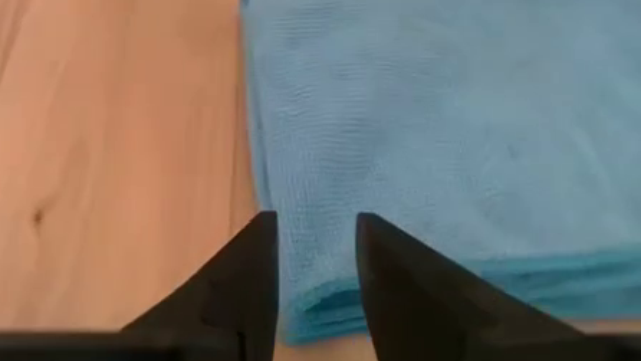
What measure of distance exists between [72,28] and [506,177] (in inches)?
7.09

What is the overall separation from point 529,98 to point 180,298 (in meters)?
0.150

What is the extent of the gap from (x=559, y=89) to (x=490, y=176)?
1.93 inches

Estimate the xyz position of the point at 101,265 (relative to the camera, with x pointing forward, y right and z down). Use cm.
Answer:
(14.4, -7.0, 2.7)

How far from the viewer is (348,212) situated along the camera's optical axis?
14.6cm

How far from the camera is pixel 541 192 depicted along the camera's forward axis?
0.156 m

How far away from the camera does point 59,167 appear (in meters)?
0.157

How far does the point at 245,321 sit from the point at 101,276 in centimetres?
9.4

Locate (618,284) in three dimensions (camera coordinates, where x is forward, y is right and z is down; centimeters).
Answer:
(15.3, 9.1, 3.1)

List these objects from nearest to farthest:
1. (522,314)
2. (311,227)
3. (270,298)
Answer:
(522,314)
(270,298)
(311,227)

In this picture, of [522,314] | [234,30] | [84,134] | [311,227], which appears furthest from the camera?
[234,30]

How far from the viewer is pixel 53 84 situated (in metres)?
0.173

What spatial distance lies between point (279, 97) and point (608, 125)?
11.5 centimetres

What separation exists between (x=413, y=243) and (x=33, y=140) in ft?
0.474

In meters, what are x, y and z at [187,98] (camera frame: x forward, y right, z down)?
(0.176, -0.052, -0.032)

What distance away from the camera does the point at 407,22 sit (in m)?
0.184

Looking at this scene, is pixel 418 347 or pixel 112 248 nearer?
pixel 418 347

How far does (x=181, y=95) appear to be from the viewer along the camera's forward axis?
176 mm

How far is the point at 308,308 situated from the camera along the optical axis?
0.134 m

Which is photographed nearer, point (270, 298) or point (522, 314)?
point (522, 314)

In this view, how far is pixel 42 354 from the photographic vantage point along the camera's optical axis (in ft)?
0.115

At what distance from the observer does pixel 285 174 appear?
0.150 metres

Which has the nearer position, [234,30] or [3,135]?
[3,135]
